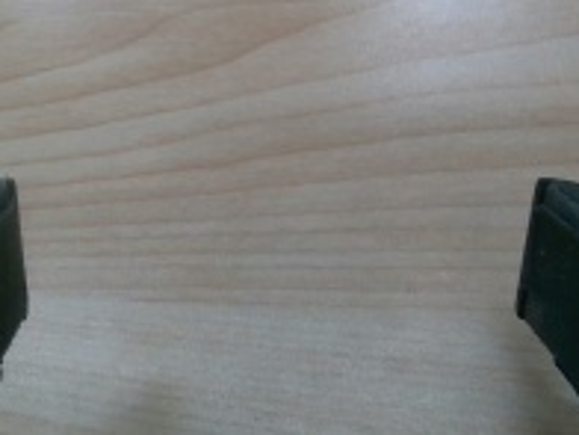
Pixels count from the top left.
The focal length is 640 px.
depth of the surface at 317,116 - 146 mm
depth of the surface at 122,350 - 121 mm
depth of the surface at 205,90 - 154 mm
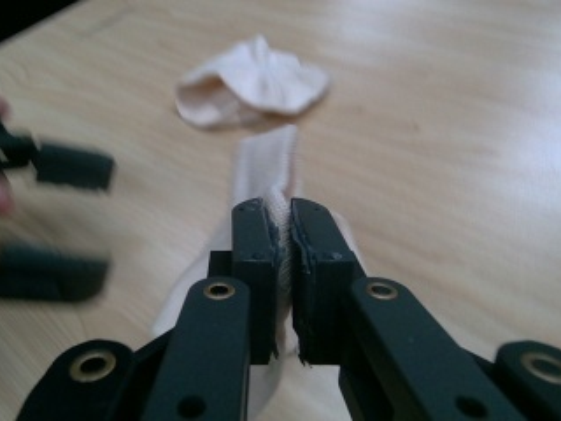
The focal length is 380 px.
depth of the surface at 419,400 - 49 mm
depth of the surface at 537,278 - 198 mm
depth of the surface at 323,234 - 87 mm
